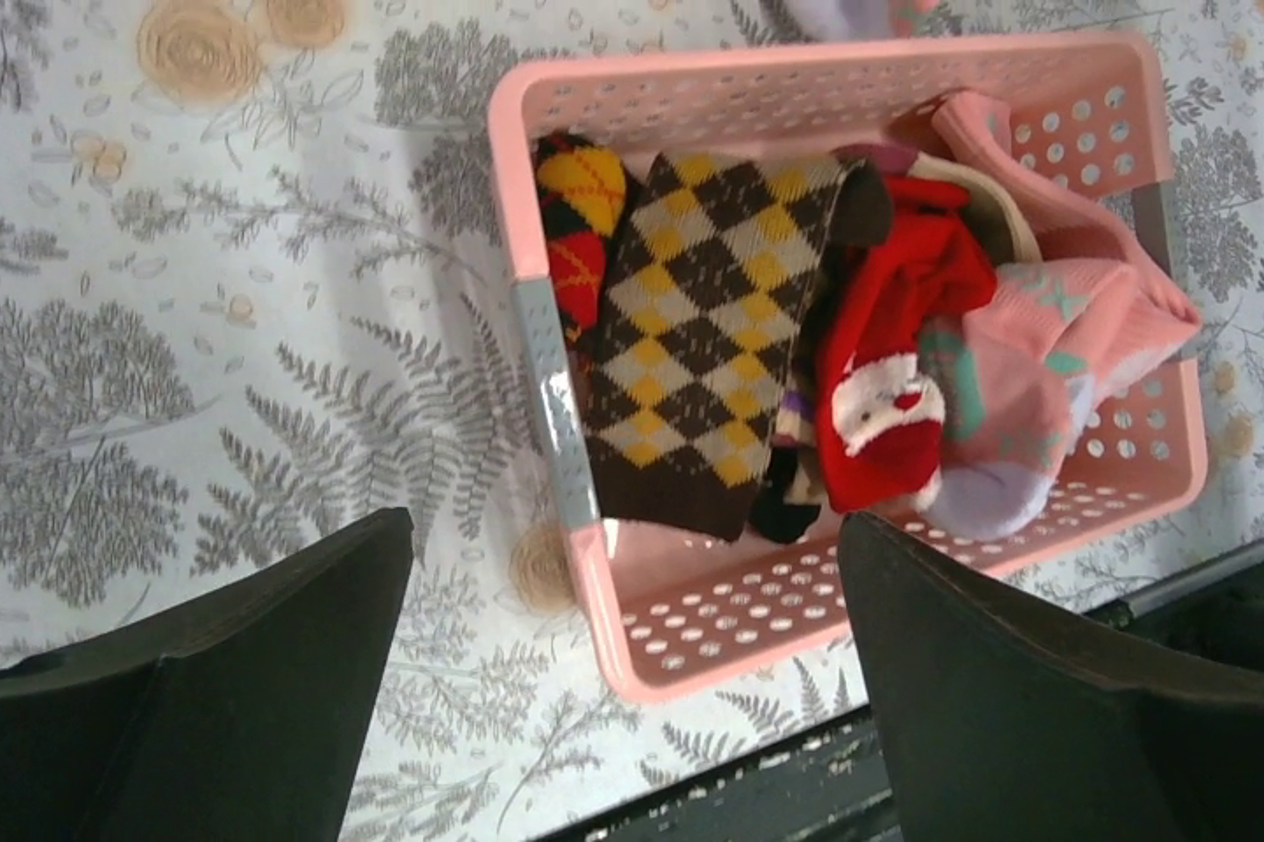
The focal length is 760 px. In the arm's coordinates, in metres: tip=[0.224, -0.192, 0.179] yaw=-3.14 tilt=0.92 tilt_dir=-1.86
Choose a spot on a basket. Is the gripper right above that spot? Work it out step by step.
Basket: pixel (703, 606)
Where the gripper would land: (484, 472)
Gap right in the image ~ 0.084 m
Gap up in the image ~ -0.055 m
Image right, in the arm's axes = (cos(yaw), sin(yaw)) = (cos(-3.14), sin(-3.14)) = (-1.000, -0.002)
Image up, in the arm's axes = (-sin(yaw), cos(yaw)) = (0.002, -1.000)
Move = gap right * image right + gap up * image up = 0.084 * (-1.000, -0.002) + (-0.055) * (0.002, -1.000) = (-0.084, 0.055) m
Target = tip + move = (0.224, -0.192) + (-0.084, 0.055) = (0.140, -0.137) m
Distance to move = sqrt((-0.084)**2 + 0.055**2) = 0.100 m
Lined up (within 0.02 m)? 0.100 >= 0.02, so no
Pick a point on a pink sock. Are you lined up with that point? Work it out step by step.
Pink sock: pixel (1075, 227)
Where the gripper would land: (484, 472)
Gap right in the image ~ 0.245 m
Gap up in the image ~ 0.108 m
Image right, in the arm's axes = (cos(yaw), sin(yaw)) = (cos(-3.14), sin(-3.14)) = (-1.000, -0.002)
Image up, in the arm's axes = (-sin(yaw), cos(yaw)) = (0.002, -1.000)
Move = gap right * image right + gap up * image up = 0.245 * (-1.000, -0.002) + 0.108 * (0.002, -1.000) = (-0.245, -0.108) m
Target = tip + move = (0.224, -0.192) + (-0.245, -0.108) = (-0.021, -0.300) m
Distance to move = sqrt((-0.245)**2 + (-0.108)**2) = 0.268 m
Lined up (within 0.02 m)? 0.268 >= 0.02, so no
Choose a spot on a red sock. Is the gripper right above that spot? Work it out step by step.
Red sock: pixel (926, 276)
Where the gripper would land: (484, 472)
Gap right in the image ~ 0.178 m
Gap up in the image ~ 0.084 m
Image right, in the arm's axes = (cos(yaw), sin(yaw)) = (cos(-3.14), sin(-3.14)) = (-1.000, -0.002)
Image up, in the arm's axes = (-sin(yaw), cos(yaw)) = (0.002, -1.000)
Move = gap right * image right + gap up * image up = 0.178 * (-1.000, -0.002) + 0.084 * (0.002, -1.000) = (-0.178, -0.084) m
Target = tip + move = (0.224, -0.192) + (-0.178, -0.084) = (0.046, -0.276) m
Distance to move = sqrt((-0.178)**2 + (-0.084)**2) = 0.197 m
Lined up (within 0.02 m)? 0.197 >= 0.02, so no
